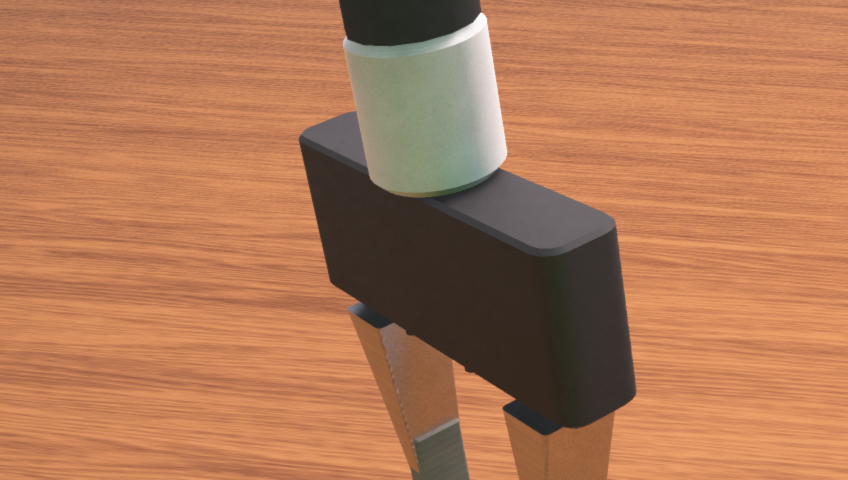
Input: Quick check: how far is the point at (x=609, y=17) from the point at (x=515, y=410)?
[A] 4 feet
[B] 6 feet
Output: B
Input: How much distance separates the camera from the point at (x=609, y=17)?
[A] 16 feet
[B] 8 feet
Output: B
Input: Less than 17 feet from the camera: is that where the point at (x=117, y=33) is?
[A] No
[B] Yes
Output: B
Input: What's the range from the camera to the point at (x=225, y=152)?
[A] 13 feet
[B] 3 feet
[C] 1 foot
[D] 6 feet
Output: D
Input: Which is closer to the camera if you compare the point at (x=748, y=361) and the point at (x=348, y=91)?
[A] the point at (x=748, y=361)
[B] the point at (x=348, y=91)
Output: A
